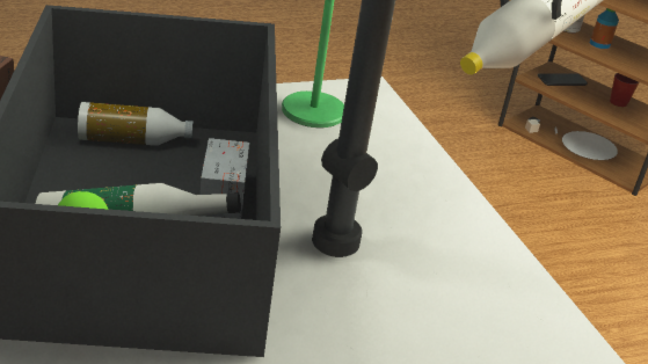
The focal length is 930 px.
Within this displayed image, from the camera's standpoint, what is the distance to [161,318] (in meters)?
1.207

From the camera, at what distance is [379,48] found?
1.281 m

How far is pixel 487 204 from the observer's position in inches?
64.65

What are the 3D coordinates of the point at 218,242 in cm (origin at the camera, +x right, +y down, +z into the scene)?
(-13.1, 7.5, 114.3)

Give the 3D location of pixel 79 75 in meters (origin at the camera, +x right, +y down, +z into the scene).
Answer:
(-0.441, -0.192, 1.651)

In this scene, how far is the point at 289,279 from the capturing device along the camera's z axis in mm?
1399

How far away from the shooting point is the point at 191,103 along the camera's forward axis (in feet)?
5.566

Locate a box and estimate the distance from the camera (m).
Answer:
(225, 170), 1.480 m

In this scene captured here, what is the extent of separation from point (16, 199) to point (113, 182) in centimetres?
18.6

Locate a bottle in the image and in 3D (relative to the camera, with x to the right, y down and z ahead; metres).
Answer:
(534,15), at (0.320, -0.253, 1.450)

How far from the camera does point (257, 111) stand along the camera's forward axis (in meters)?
1.715

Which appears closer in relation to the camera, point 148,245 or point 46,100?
point 148,245

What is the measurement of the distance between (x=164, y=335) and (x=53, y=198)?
290 mm

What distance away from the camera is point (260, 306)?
3.951ft

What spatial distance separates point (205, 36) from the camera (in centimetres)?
162.4

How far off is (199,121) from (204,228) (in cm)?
61.9

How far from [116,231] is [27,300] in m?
0.170
